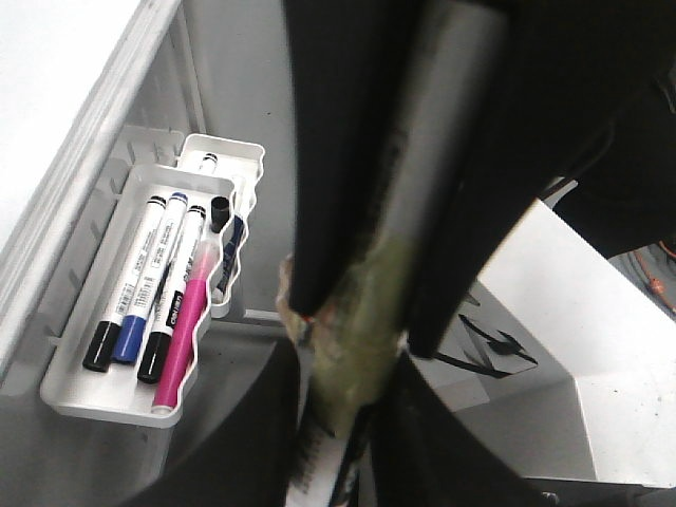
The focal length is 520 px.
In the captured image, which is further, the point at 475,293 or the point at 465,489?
the point at 475,293

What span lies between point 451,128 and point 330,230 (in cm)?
2.5

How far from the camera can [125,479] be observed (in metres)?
0.50

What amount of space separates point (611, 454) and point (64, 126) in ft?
1.38

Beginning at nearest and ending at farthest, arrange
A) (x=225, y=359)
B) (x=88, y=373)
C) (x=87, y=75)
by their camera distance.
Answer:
1. (x=87, y=75)
2. (x=88, y=373)
3. (x=225, y=359)

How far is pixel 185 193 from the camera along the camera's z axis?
1.436ft

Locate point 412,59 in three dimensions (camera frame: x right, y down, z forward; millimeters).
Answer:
(11, -25, 76)

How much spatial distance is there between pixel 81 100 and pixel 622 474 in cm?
43.1

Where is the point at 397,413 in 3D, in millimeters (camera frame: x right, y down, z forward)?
(10, 29, 85)

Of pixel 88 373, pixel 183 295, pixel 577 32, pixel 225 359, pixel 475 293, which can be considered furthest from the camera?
pixel 225 359

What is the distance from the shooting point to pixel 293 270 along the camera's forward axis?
3.63 inches

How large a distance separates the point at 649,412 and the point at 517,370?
0.10m

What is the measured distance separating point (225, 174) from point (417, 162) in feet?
1.57

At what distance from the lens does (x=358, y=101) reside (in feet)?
0.24

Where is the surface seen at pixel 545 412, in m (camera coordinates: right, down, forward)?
(0.175, 0.153, 0.445)

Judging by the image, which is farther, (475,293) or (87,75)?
(475,293)

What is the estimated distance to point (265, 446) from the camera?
7.4 centimetres

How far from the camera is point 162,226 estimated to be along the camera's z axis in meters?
0.41

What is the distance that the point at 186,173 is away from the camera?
0.44 meters

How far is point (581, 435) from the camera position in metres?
0.40

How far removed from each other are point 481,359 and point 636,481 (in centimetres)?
14.8

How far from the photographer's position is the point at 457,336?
1.588ft

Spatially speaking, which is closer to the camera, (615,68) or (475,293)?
(615,68)
